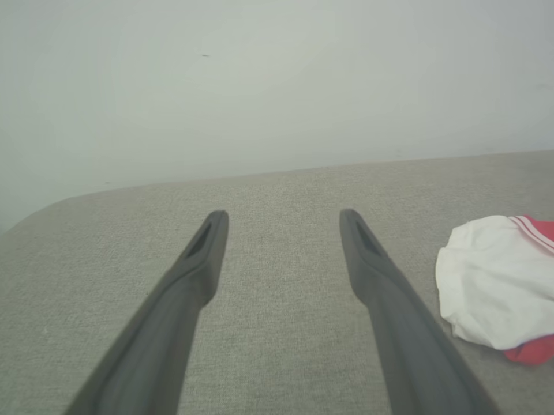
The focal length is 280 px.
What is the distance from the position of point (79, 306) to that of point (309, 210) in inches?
9.18

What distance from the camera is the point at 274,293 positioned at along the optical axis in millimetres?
230

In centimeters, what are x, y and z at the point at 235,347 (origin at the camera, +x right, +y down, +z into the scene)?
(-2.9, 9.7, 19.8)

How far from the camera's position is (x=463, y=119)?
0.55m

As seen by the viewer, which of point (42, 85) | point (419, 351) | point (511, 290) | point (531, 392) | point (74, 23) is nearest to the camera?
point (419, 351)

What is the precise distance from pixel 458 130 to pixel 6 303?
740 mm

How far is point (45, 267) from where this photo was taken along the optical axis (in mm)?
297

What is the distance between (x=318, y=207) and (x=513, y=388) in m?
0.22

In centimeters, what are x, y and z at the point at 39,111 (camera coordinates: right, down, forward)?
(-45.3, -18.3, 54.0)

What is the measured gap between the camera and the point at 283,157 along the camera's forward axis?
592 millimetres

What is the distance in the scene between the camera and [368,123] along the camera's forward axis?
55.3cm

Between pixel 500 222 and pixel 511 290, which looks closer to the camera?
pixel 511 290

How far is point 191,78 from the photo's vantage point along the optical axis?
50.9 centimetres

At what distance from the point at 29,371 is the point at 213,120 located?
1.488 feet

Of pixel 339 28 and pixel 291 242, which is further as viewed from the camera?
pixel 339 28

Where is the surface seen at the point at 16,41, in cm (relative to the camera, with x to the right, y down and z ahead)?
(-44.8, -28.6, 47.3)

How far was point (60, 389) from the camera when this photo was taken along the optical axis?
7.48 inches

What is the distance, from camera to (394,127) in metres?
0.56

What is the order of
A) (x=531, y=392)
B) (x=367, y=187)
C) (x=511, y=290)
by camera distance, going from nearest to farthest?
1. (x=531, y=392)
2. (x=511, y=290)
3. (x=367, y=187)

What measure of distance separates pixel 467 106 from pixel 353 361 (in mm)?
573

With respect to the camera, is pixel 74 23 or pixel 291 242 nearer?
pixel 291 242

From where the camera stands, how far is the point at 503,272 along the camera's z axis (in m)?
0.19

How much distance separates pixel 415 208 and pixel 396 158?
0.33 meters
